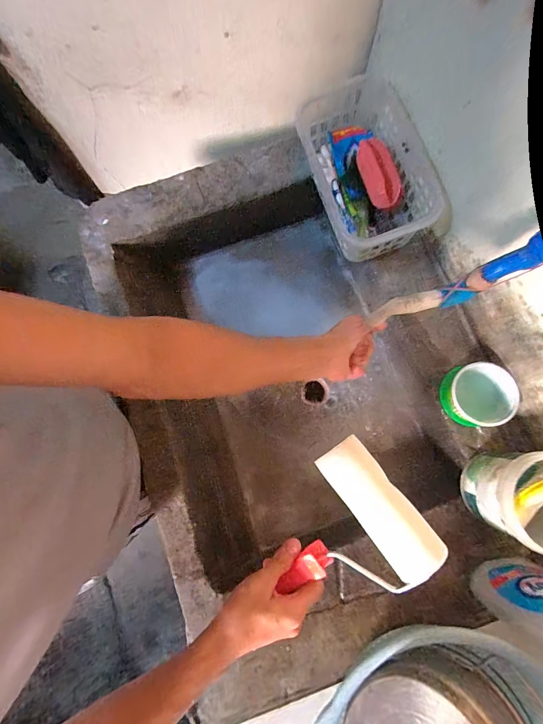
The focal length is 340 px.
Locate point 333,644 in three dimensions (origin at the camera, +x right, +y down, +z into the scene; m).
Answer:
(0.089, 0.408, 0.495)

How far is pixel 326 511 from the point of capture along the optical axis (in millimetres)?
649

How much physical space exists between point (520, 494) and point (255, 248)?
65.2cm

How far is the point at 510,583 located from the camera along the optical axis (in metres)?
0.443

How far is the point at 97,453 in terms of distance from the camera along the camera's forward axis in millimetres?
401

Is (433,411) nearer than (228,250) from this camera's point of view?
Yes

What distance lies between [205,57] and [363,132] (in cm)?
32.6

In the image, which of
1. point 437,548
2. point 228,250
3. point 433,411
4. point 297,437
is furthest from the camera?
point 228,250

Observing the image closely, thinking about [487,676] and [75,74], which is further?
[75,74]

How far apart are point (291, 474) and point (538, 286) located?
49.7cm

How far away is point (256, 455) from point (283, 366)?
33.0cm

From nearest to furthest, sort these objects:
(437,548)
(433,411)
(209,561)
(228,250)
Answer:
1. (437,548)
2. (209,561)
3. (433,411)
4. (228,250)

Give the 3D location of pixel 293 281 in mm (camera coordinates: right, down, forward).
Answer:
(49, -183, 778)

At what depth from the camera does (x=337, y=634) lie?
0.499 metres

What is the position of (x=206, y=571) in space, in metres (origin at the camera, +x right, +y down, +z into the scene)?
(-0.099, 0.320, 0.522)

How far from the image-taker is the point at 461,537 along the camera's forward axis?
528 millimetres

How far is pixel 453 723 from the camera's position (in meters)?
0.332

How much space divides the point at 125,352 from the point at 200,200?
1.575ft

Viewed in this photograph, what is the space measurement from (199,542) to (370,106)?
795 mm

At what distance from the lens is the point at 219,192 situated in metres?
0.650

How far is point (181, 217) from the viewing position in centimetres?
64.7

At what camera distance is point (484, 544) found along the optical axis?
51.7 centimetres

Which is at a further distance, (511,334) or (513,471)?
(511,334)
